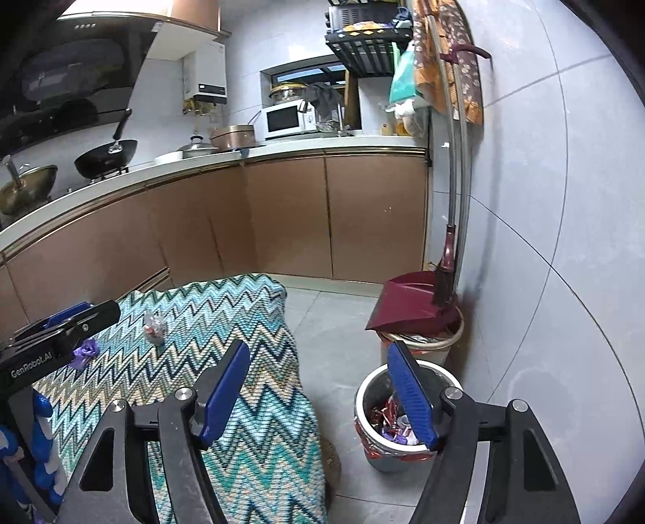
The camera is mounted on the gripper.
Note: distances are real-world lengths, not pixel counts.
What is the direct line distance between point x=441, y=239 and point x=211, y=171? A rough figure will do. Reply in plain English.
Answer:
The estimated distance from point x=211, y=171 to point x=441, y=239 is 1004 millimeters.
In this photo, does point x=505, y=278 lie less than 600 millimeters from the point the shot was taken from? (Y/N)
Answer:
Y
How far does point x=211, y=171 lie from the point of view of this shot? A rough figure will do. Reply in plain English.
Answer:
Measured from the camera, point x=211, y=171 is 960 millimeters away.
